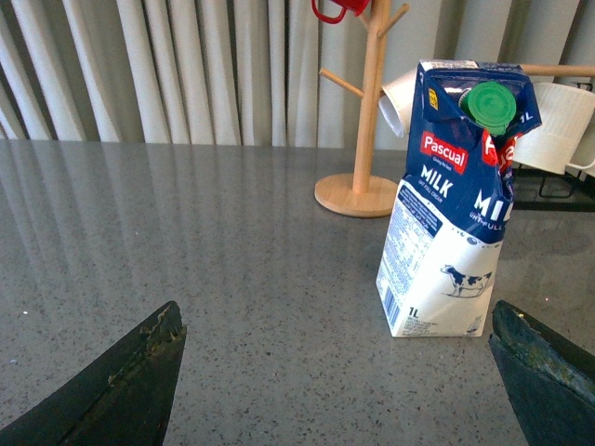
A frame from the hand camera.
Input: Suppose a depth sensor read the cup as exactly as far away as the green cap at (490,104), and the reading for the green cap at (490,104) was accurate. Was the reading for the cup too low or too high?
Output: too low
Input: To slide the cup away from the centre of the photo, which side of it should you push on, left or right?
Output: left
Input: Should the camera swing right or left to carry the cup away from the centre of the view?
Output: left
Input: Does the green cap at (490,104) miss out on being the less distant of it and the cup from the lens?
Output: no
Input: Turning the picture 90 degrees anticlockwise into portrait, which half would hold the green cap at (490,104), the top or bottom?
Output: top
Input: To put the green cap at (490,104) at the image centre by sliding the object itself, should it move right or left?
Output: left
